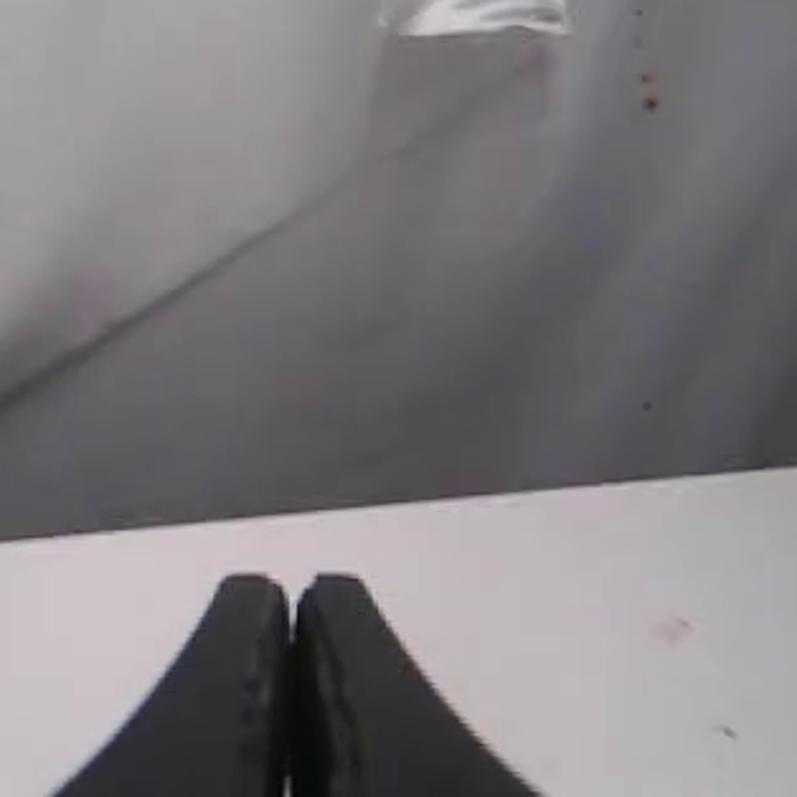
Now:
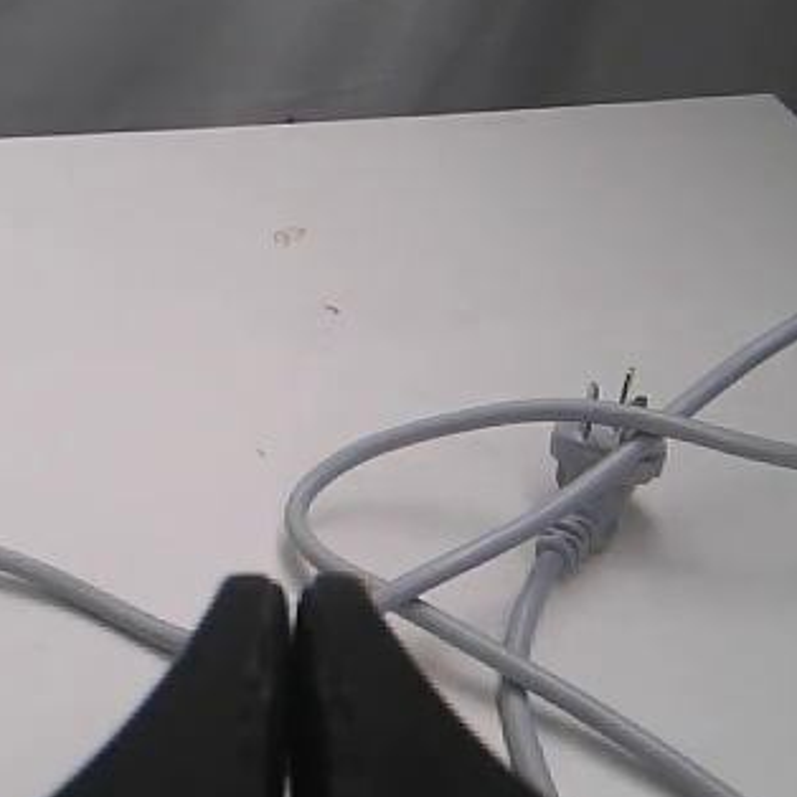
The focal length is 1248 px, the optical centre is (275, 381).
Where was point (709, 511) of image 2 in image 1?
out of view
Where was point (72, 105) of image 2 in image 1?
[439, 411]
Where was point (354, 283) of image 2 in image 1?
[746, 697]
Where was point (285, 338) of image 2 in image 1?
[683, 771]
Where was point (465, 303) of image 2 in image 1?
out of view
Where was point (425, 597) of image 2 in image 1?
out of view
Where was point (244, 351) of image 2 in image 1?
[644, 786]
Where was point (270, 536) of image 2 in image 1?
out of view
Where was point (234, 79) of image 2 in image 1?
[593, 379]
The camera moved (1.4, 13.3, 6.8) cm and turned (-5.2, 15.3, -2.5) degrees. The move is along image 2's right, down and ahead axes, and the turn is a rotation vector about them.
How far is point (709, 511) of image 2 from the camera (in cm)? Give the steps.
In image 1: out of view, so can't triangulate
Depth by eye ≈ 40.1 cm
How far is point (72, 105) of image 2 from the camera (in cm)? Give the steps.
In image 1: (439, 411)
Lens distortion: small
With the camera's turn undone = (439, 411) rotated by (5.2, -15.3, 2.5) degrees = (105, 297)
Parallax in y = 297 − 105 = 192 px
Pixels from centre = 297 − 381 = -84 px
Depth = (focal length × move down − pixels from centre × move ahead) / parallax = (1248 × 13.3 − (-84) × 6.8) / 192 = (16598.4 − (-571.2)) / 192 = 17169.6 / 192 = 89.4 cm
